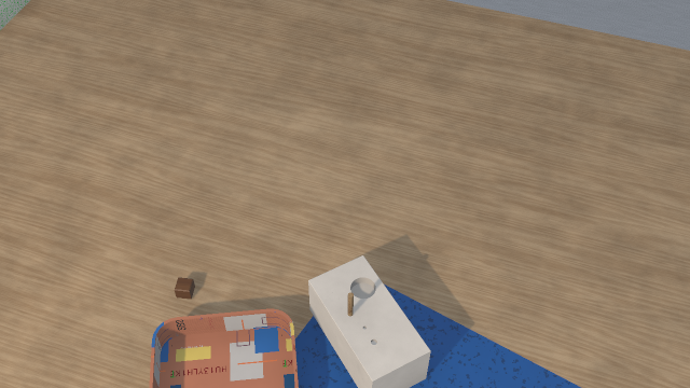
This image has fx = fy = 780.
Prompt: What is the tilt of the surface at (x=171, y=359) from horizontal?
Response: 0 degrees

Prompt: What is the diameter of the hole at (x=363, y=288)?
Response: 0.032 m

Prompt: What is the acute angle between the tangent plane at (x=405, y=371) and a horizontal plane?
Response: 90 degrees

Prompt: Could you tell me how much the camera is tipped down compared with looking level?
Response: 50 degrees

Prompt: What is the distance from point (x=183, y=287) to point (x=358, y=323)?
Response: 0.249 m

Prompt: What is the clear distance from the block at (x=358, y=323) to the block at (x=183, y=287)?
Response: 0.159 m

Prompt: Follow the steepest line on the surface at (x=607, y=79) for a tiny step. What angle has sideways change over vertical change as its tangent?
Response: 90 degrees

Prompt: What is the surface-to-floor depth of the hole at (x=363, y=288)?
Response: 0.013 m

